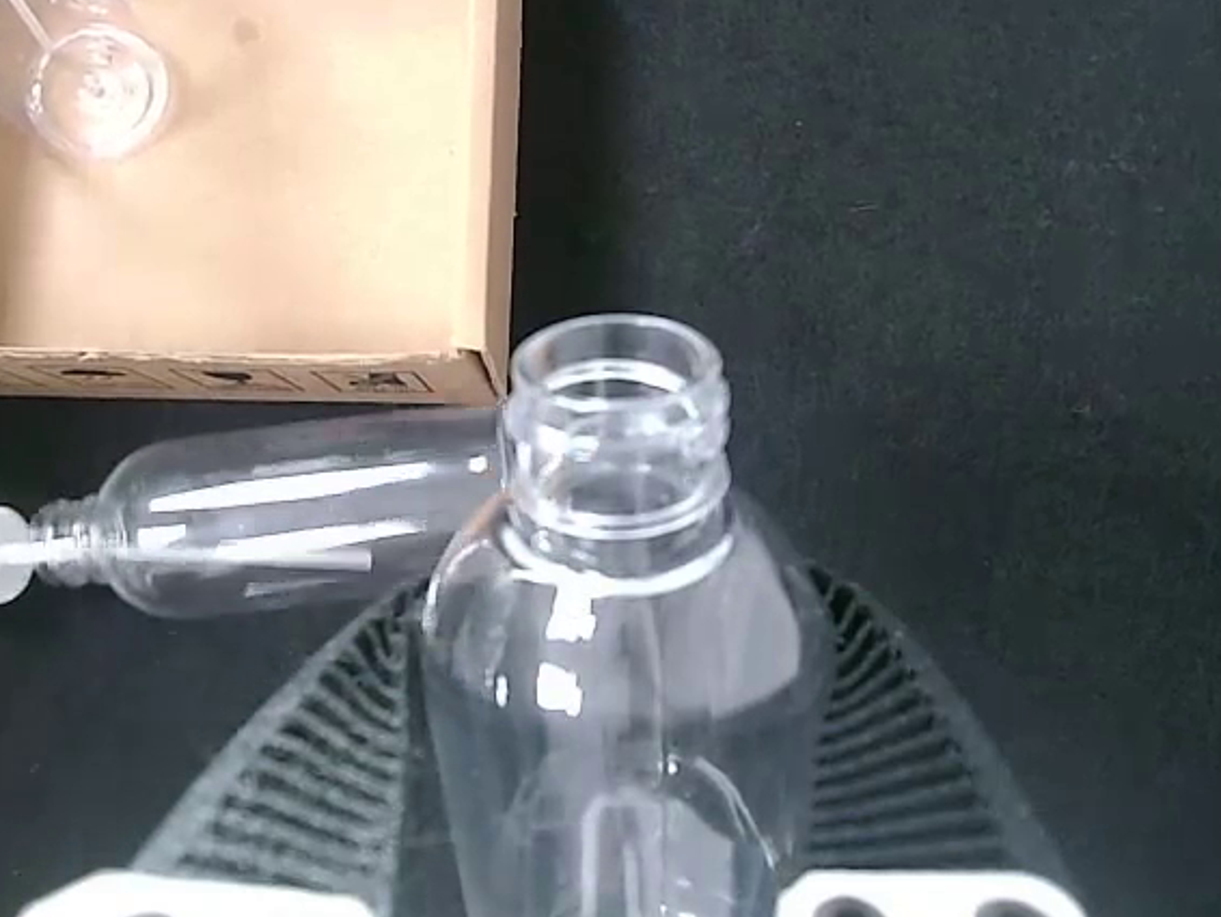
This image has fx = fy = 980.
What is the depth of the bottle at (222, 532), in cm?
25.6
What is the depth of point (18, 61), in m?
0.267
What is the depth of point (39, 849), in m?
0.242
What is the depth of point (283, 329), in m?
0.262
